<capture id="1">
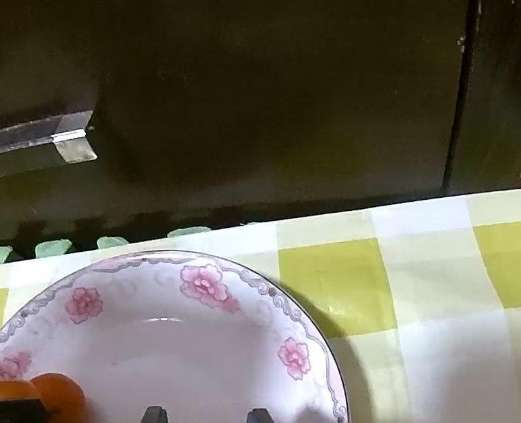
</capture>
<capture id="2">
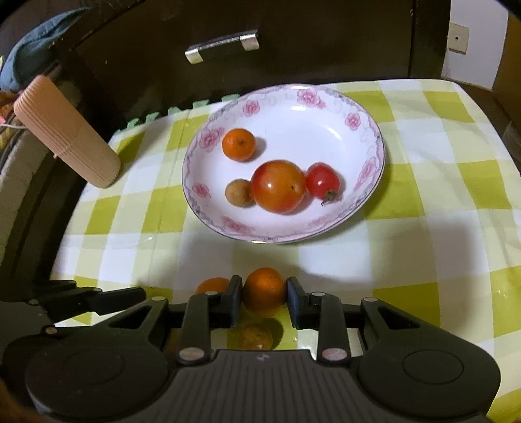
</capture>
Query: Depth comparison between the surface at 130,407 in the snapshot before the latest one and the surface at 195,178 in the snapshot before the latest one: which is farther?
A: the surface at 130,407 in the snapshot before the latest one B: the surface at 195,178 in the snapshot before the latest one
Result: B
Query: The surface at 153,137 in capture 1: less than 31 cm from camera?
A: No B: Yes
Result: B
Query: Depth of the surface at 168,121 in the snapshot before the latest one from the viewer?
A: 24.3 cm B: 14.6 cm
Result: A
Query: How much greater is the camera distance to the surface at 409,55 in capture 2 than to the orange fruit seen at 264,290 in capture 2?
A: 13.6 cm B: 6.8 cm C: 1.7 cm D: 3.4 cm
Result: B
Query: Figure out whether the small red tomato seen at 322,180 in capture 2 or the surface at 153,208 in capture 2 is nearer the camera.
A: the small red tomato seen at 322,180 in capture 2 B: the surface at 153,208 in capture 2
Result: A
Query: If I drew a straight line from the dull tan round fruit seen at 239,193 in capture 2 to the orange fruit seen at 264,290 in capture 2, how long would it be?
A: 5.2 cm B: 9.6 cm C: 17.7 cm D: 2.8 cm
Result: B
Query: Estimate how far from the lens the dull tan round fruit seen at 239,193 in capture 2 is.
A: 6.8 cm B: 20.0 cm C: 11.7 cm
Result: B
